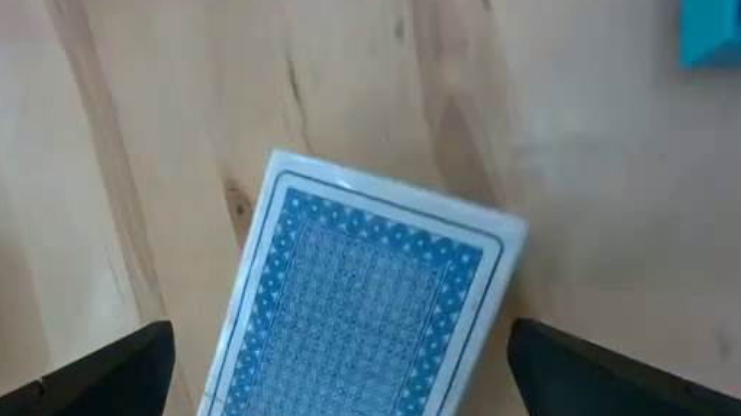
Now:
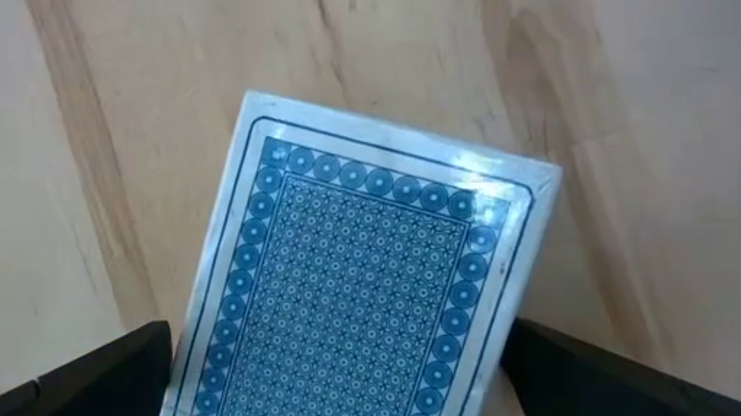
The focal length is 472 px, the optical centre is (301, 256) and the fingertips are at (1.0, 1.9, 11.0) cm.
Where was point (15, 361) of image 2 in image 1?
[64, 346]
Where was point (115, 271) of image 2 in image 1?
[134, 278]
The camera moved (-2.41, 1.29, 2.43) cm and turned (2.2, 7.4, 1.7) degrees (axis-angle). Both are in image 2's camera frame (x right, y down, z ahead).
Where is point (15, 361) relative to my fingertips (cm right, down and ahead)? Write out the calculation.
Same point in image 1: (64, 346)
Lens distortion: small
Without the rotation = (64, 346) rotated by (-2.2, -7.4, -1.7) degrees = (-17, 381)
Parallax in x = -17 - 15 = -32 px
Pixels from centre = -17 - 301 = -318 px
Depth = (focal length × move right - pixels from centre × move ahead) / parallax = (472 × (-2.41) - (-318) × 2.43) / (-32) = (-1137.52 - (-772.74)) / (-32) = -364.78 / (-32) = 11.4 cm
Right of the camera = (x - centre x) × depth / focal length = (15 - 301) × 11.4 / 472 = -6.9 cm
Down from the camera = (y - centre y) × depth / focal length = (361 - 256) × 11.4 / 472 = 2.5 cm
From the fingertips = (right, down, depth) - fingertips = (-6.9, 2.5, 11.4) - (1.0, 1.9, 11.0) = (-7.9, 0.6, 0.4) cm
Is that point where the fingertips would close? no
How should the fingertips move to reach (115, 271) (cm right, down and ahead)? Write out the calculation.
Same point in image 1: (134, 278)
Lens distortion: small
Without the rotation = (134, 278) rotated by (-2.2, -7.4, -1.7) degrees = (62, 304)
Parallax in x = 62 - 115 = -53 px
Pixels from centre = 62 - 301 = -239 px
Depth = (focal length × move right - pixels from centre × move ahead) / parallax = (472 × (-2.41) - (-239) × 2.43) / (-53) = (-1137.52 - (-580.77)) / (-53) = -556.75 / (-53) = 10.5 cm
Right of the camera = (x - centre x) × depth / focal length = (115 - 301) × 10.5 / 472 = -4.1 cm
Down from the camera = (y - centre y) × depth / focal length = (271 - 256) × 10.5 / 472 = 0.3 cm
From the fingertips = (right, down, depth) - fingertips = (-4.1, 0.3, 10.5) - (1.0, 1.9, 11.0) = (-5.1, -1.6, -0.5) cm
Is that point where the fingertips would close? no
